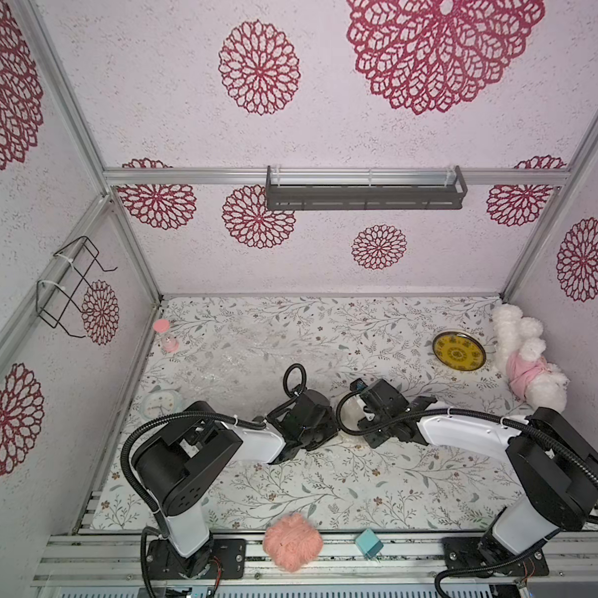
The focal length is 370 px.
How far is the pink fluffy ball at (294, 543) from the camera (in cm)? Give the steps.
Real size ≈ 11.7 cm
Edge pixels: (264, 543), (323, 543)
Size in pixels = 323 - 264 = 59 px
Depth = focal length · real size / size in pixels = 370 · 11.7 / 59 = 73.4 cm
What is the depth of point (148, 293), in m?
1.229
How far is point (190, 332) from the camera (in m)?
1.145
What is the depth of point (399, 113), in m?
0.847
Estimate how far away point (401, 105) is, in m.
0.836
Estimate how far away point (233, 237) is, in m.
1.108
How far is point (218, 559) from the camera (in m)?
0.751
